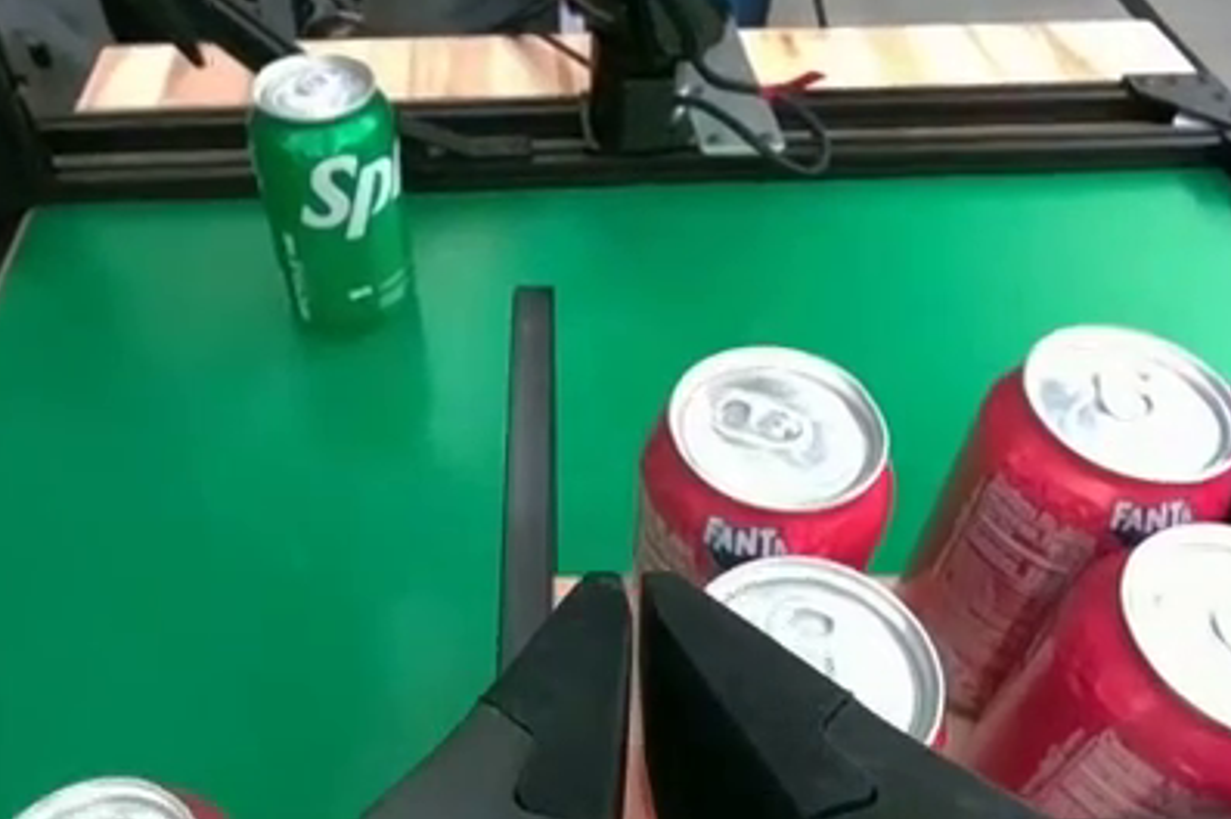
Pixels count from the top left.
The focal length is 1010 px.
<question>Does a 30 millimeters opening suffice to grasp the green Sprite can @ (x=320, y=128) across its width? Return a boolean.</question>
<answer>False</answer>
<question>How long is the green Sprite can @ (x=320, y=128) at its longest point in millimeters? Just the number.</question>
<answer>125</answer>
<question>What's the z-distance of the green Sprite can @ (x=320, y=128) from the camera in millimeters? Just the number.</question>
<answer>422</answer>
